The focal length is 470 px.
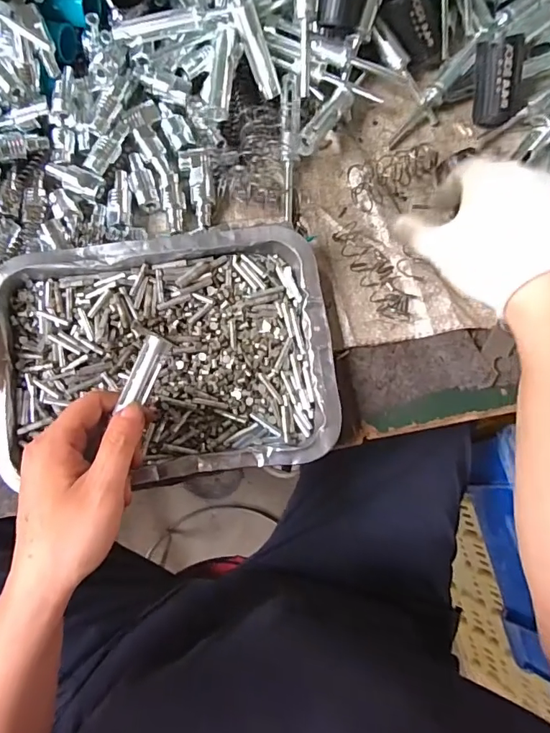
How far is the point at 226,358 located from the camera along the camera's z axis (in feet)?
1.22

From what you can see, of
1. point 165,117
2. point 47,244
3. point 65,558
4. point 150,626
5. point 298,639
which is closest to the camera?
point 65,558

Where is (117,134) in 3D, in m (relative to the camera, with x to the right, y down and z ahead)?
(-0.135, -0.198, 0.372)

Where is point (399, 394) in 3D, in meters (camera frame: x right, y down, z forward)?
(0.094, 0.020, 0.397)

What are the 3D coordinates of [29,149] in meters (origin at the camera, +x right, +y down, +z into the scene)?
(-0.206, -0.184, 0.357)

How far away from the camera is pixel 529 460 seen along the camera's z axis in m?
0.33

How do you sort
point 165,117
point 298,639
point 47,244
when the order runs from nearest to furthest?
point 298,639, point 47,244, point 165,117

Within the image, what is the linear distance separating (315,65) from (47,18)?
0.757ft

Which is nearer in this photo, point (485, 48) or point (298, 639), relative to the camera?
point (298, 639)

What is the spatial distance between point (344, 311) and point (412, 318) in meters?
0.06

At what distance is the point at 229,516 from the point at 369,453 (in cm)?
49.8

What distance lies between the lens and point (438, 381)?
1.315ft

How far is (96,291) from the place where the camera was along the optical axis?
1.152ft

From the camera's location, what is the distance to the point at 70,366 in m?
0.34

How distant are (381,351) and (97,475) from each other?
0.24 meters

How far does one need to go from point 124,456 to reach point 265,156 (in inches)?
10.62

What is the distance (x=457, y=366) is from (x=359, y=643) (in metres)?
0.21

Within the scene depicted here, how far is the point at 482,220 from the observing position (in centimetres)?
31.8

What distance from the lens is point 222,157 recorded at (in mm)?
385

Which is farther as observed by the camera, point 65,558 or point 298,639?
point 298,639

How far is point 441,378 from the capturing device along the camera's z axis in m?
0.40

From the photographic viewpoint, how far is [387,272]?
16.07 inches

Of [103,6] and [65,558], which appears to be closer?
[65,558]
